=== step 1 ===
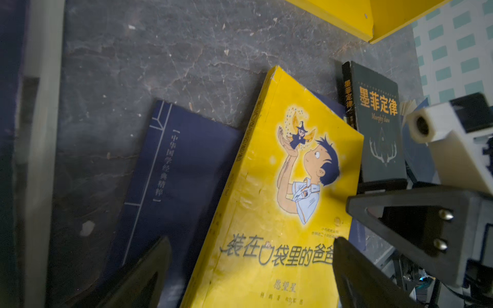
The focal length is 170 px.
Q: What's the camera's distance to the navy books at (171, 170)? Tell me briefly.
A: 12.3 cm or so.
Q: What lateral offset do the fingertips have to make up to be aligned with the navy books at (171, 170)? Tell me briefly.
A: My estimate is 5.5 cm to the left.
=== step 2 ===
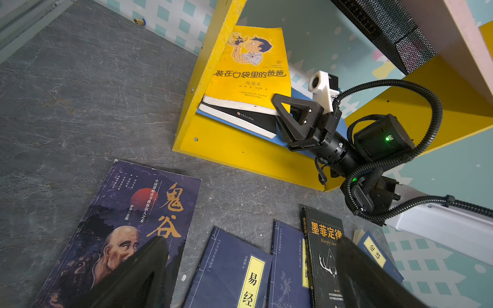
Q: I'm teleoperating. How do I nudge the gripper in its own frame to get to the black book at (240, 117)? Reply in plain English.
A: 1.2 cm to the left, 0.3 cm up and 21.7 cm forward to reach the black book at (240, 117).
